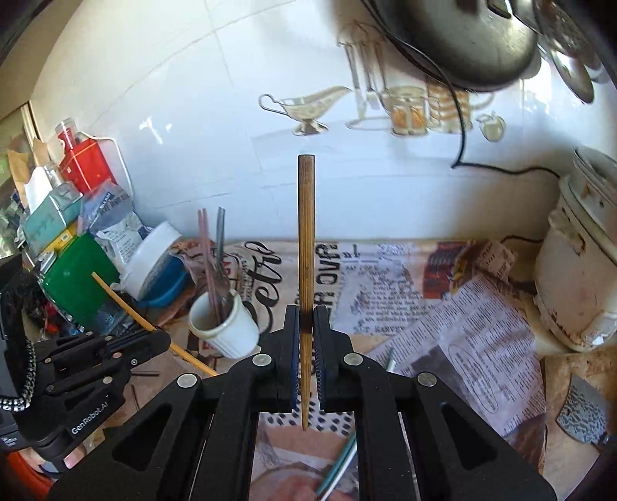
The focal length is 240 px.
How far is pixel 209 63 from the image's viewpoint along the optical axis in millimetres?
258

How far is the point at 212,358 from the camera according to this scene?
0.371 metres

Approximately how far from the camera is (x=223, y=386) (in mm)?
67

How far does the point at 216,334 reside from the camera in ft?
0.988

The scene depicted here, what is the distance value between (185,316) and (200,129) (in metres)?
0.376

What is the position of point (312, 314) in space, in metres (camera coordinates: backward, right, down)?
(-0.116, 0.005, 0.030)

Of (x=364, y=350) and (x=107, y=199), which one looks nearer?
(x=364, y=350)

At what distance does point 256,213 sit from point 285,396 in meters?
0.417

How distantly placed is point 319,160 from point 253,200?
152mm

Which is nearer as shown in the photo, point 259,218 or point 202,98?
point 202,98

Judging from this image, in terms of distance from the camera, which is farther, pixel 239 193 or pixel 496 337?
pixel 239 193

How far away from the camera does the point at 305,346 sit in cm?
12.2

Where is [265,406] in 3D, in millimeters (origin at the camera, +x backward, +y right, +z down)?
(-65, -12, 49)

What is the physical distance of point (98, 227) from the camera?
34.9 cm

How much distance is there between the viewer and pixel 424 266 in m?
0.409

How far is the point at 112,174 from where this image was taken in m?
0.448

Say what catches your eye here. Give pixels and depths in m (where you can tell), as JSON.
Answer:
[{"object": "black cable", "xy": [463, 127]}, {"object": "worn white cooker", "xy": [579, 278]}, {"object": "white tiled wall", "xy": [201, 127], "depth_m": 0.343}]

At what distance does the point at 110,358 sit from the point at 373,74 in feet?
1.321
